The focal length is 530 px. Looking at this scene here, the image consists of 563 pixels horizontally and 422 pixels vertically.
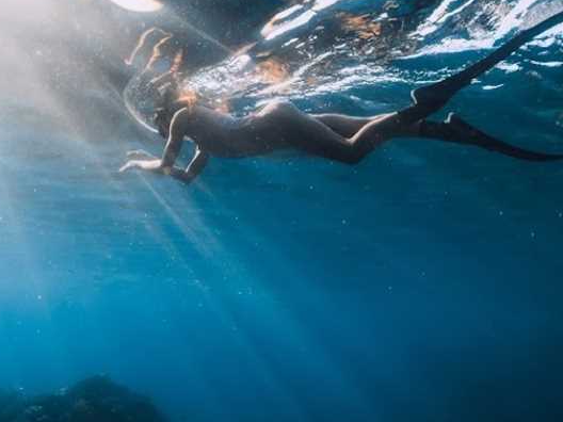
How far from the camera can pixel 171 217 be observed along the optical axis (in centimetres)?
3109

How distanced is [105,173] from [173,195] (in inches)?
146

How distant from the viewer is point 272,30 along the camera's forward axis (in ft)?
34.5

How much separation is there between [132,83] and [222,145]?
7655mm

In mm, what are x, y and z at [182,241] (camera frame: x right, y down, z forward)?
(-6981, 2086, 38249)

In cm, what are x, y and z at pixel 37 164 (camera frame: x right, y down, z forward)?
(-1007, -197, 2235)

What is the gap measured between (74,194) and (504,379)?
111ft

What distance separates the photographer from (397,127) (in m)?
4.90

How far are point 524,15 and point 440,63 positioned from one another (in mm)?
2471

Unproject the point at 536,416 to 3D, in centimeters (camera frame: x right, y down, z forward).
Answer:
(1483, 1184, 3073)

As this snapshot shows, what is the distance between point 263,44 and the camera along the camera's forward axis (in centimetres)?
1111

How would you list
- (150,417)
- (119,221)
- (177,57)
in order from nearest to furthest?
(177,57)
(150,417)
(119,221)

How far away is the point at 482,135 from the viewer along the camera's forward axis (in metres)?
4.71

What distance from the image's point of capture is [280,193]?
25.8 metres

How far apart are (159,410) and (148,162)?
16.2 meters

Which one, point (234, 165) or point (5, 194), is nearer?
point (234, 165)

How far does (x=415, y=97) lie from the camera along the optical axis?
4596 mm

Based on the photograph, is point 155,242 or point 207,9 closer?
point 207,9

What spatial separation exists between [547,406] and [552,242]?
43.3ft

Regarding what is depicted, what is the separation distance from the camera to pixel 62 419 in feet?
58.4

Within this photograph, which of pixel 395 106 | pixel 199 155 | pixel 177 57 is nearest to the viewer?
pixel 199 155

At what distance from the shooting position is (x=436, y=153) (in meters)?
20.1

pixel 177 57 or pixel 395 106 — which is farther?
pixel 395 106
